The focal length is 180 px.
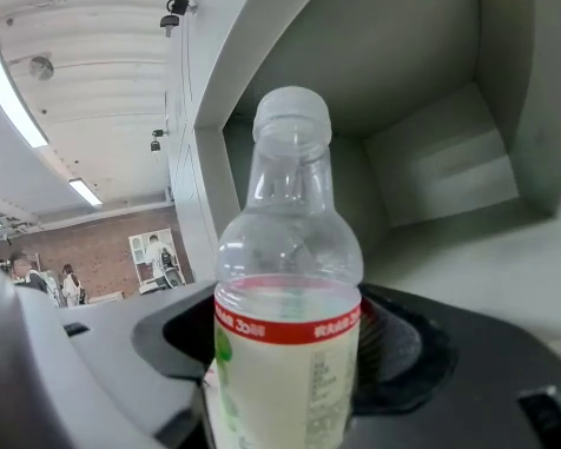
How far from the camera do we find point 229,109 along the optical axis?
122mm

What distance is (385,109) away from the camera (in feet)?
0.764

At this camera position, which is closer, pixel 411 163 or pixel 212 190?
pixel 212 190

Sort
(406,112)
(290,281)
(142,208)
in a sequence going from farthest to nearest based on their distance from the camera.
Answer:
1. (142,208)
2. (406,112)
3. (290,281)

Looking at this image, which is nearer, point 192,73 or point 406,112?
point 192,73

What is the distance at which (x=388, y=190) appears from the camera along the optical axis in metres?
0.377

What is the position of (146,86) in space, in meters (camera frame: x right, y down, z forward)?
(-1.349, -1.292, 1.198)

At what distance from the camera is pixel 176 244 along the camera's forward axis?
3.967 meters

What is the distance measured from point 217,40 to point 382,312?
0.180m

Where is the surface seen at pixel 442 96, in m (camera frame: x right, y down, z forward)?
(0.316, -0.237, 0.211)

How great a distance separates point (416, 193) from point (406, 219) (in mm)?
65

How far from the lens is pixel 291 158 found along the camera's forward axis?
0.270 feet

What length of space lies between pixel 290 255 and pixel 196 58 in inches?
7.43

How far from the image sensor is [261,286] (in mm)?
68

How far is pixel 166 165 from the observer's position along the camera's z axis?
114.10 inches

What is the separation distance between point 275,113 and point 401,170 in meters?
0.384

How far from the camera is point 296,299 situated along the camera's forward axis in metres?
0.066
